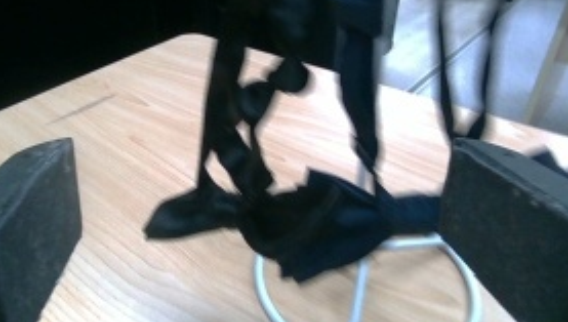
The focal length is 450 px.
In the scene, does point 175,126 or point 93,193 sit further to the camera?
point 175,126

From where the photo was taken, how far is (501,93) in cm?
193.3

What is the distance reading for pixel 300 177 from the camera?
37.9 centimetres

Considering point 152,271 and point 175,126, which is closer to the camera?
point 152,271

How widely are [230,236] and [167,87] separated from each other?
0.255m

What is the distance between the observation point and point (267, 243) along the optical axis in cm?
19.6

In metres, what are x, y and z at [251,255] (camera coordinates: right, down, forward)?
(-0.023, 0.064, 0.309)

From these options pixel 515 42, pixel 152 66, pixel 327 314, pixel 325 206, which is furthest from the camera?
pixel 515 42

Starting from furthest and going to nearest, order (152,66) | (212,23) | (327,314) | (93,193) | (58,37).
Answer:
(212,23) > (58,37) > (152,66) > (93,193) > (327,314)

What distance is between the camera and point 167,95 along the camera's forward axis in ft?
1.609

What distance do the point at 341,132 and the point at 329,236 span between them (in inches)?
10.16

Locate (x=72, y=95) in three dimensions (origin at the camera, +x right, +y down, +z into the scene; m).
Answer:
(-0.244, -0.076, 0.486)

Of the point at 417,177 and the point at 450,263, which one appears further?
the point at 417,177

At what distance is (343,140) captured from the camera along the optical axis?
427 mm

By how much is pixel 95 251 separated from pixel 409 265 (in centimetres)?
21.3

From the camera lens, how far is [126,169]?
37.9cm

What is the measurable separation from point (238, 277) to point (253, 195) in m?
0.118

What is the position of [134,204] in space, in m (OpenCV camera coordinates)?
(-0.119, 0.034, 0.344)

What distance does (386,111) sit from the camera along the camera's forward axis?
0.472 metres

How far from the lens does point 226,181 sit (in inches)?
14.56

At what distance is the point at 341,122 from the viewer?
452mm

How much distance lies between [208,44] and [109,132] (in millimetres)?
245

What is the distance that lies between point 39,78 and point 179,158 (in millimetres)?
962
